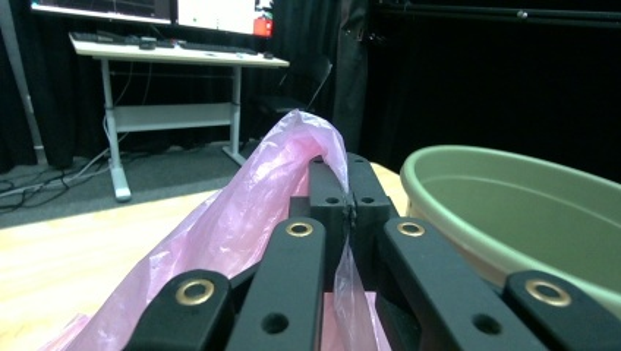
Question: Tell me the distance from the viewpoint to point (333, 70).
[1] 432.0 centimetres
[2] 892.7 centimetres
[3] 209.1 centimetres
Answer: 3

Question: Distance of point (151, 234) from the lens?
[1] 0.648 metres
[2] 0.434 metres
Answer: 2

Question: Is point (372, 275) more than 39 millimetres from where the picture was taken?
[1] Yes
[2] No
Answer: 1

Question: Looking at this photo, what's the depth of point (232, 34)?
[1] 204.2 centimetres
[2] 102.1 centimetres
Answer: 1

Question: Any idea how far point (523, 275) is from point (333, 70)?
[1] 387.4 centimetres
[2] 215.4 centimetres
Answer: 2

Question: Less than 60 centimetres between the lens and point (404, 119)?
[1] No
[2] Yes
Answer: 1

